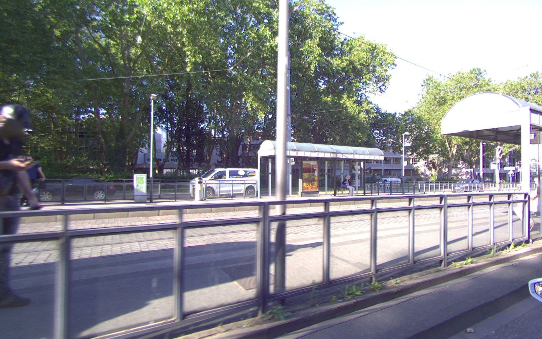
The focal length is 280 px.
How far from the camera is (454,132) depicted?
23.4 feet

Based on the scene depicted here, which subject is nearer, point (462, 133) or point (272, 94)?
point (272, 94)

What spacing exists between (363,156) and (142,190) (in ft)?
41.2

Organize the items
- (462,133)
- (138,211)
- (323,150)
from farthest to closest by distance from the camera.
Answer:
(323,150)
(138,211)
(462,133)

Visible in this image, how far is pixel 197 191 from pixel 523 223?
450 inches

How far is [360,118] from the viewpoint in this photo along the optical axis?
2867cm

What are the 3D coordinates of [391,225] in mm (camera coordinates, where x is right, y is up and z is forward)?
(2821, -1221, 6627)

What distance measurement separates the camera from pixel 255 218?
31.4 ft

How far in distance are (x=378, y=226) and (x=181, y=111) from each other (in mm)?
33643

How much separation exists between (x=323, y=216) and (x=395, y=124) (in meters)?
32.2

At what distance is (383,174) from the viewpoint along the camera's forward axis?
7264 cm

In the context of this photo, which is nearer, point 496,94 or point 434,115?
point 496,94

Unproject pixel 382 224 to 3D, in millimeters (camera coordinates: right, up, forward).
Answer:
(2590, -1210, 6580)

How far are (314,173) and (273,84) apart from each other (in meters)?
14.9

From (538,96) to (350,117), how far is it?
38811mm

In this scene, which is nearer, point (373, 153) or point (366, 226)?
point (366, 226)

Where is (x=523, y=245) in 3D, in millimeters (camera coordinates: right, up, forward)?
(4607, -1304, 5118)

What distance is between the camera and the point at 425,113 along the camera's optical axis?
50145mm

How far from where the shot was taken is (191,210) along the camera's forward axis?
10780 mm

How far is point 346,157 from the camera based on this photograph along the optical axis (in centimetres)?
1867

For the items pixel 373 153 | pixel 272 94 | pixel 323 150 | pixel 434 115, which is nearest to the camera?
pixel 272 94

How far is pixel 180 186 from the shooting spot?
89.8ft

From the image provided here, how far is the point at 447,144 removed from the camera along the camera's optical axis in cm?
5209
